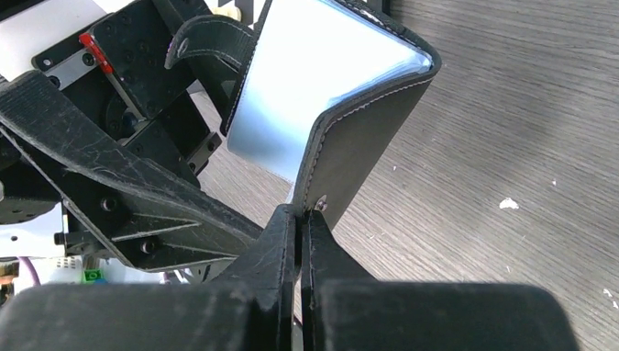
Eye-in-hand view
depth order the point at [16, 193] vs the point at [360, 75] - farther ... point at [16, 193]
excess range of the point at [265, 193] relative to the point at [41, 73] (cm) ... 25.7
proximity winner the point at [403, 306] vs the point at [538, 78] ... point at [403, 306]
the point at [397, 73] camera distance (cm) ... 13.2
